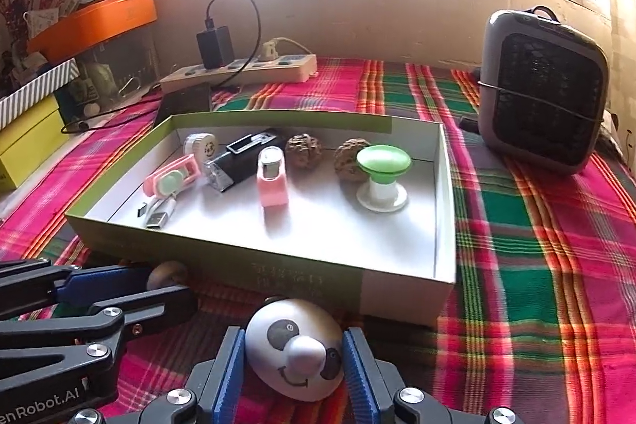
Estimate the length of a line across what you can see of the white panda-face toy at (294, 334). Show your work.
Physical span ≈ 4.1 cm
Endpoints: (294, 299), (294, 399)
Span in the image = 399 − 299 = 100 px
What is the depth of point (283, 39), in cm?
42.1
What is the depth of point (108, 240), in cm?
18.1
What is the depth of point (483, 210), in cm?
18.6
